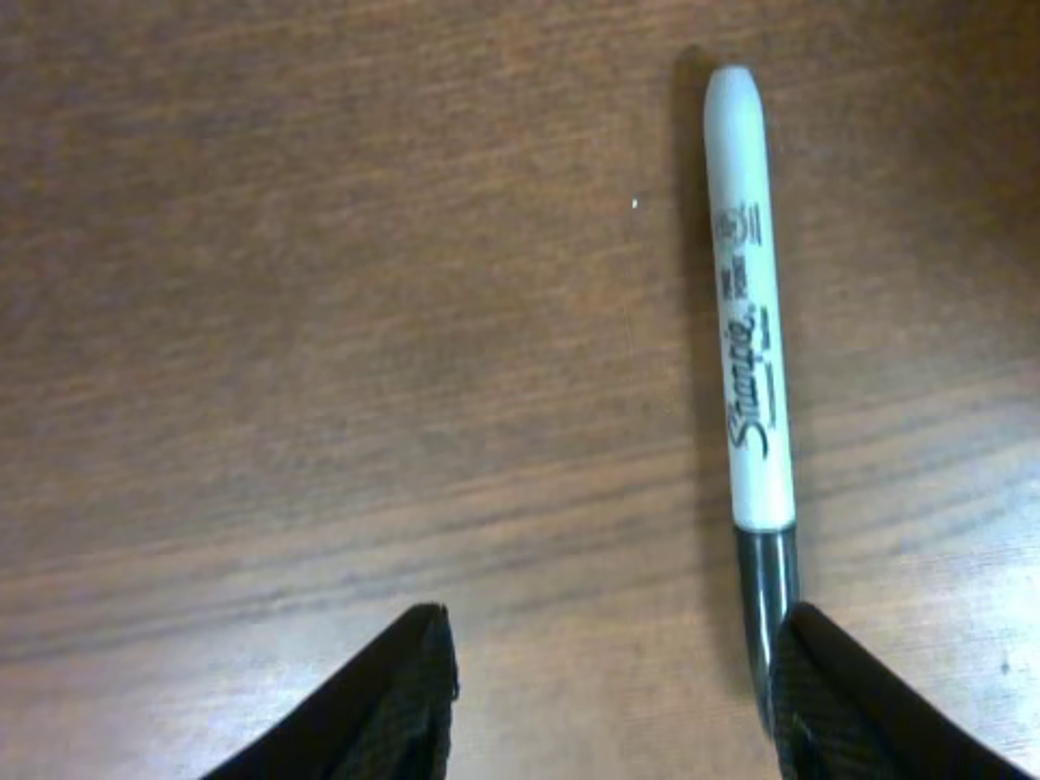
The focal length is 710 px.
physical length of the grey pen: 11.2 centimetres
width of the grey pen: 1.2 centimetres
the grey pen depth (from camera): 12.7 centimetres
